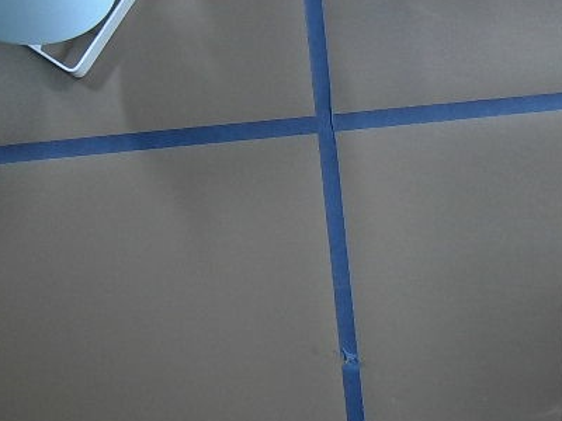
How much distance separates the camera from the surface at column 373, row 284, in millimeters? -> Approximately 366 millimeters.
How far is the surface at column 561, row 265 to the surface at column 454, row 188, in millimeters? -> Estimated: 76 millimeters.
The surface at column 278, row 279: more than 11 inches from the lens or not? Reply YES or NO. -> YES.
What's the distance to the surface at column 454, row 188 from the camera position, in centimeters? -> Somewhere near 37 centimeters.
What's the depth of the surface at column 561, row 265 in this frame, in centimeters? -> About 37 centimeters from the camera.
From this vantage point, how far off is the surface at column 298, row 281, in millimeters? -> 365 millimeters or so.
